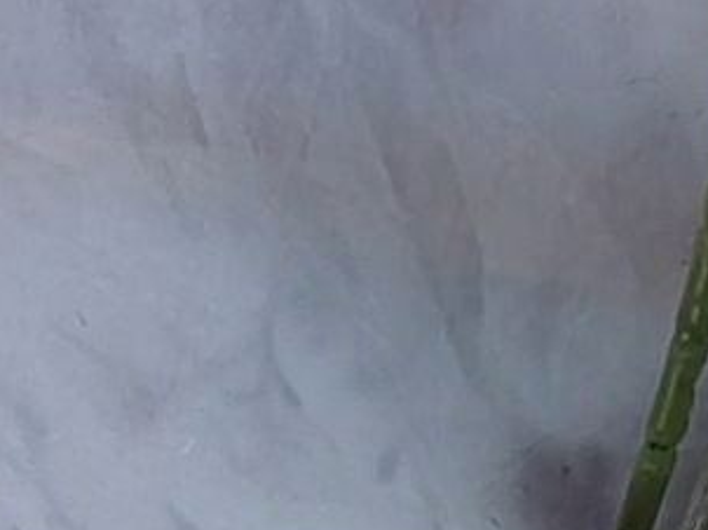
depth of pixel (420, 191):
0.11 m
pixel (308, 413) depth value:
0.12 m
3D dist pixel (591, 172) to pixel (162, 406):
0.08 m
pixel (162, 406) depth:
0.14 m
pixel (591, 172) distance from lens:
0.10 m
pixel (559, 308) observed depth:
0.10 m
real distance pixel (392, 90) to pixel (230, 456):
0.07 m
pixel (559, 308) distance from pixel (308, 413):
0.04 m
